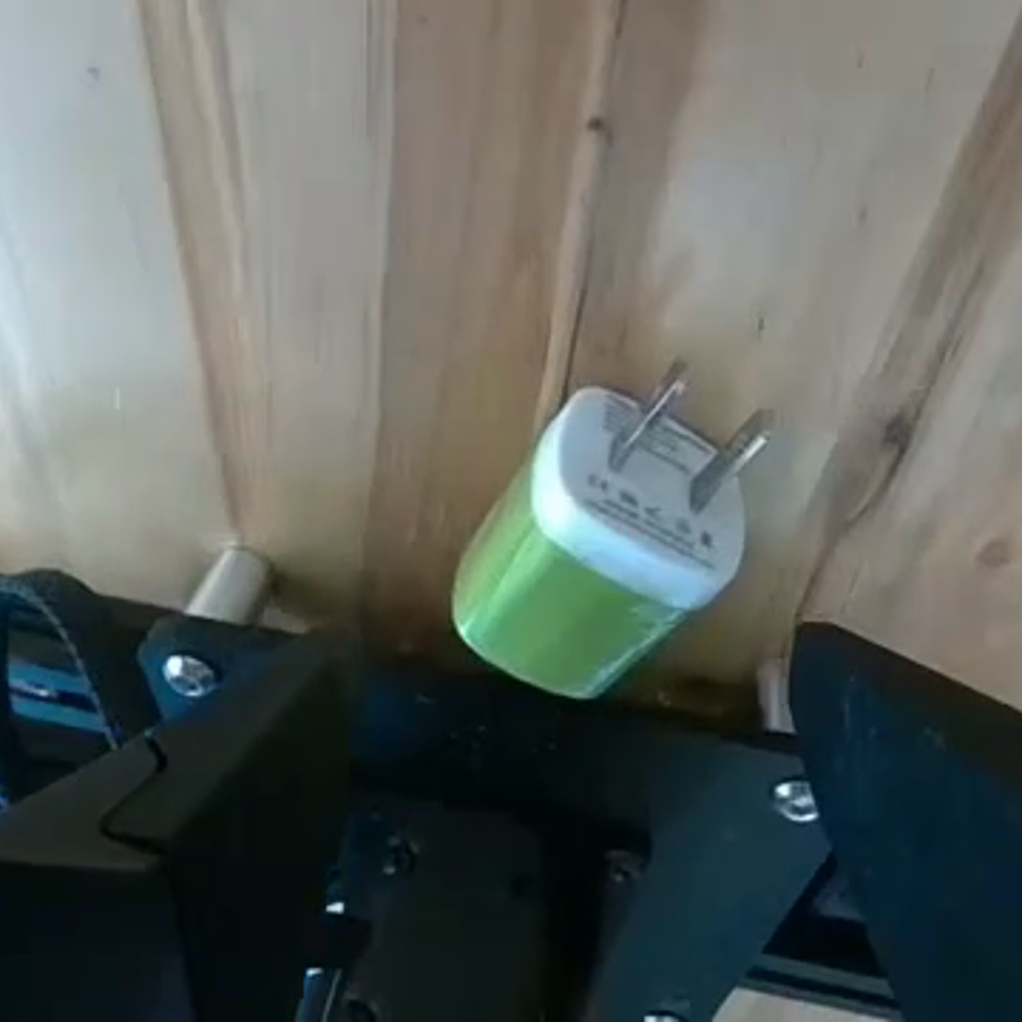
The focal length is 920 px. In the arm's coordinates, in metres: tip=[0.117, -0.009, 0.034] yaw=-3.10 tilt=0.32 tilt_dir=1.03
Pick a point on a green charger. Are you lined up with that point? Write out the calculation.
Green charger: pixel (597, 549)
Going straight down, the gripper lands at: (589, 596)
Offset right in the picture ~ 0.001 m
Offset up in the picture ~ 0.008 m
Picture right, in the arm's axes = (cos(yaw), sin(yaw)) = (cos(-3.10), sin(-3.10)) = (-0.999, -0.042)
Picture up, in the arm's axes = (-sin(yaw), cos(yaw)) = (0.042, -0.999)
Move = offset right * picture right + offset up * picture up = 0.001 * (-0.999, -0.042) + 0.008 * (0.042, -0.999) = (-0.001, -0.008) m
Goal = tip + move = (0.117, -0.009) + (-0.001, -0.008) = (0.116, -0.017) m
Length of the move = sqrt((-0.001)**2 + (-0.008)**2) = 0.008 m
Lined up (within 0.02 m)? 0.008 < 0.02, so yes
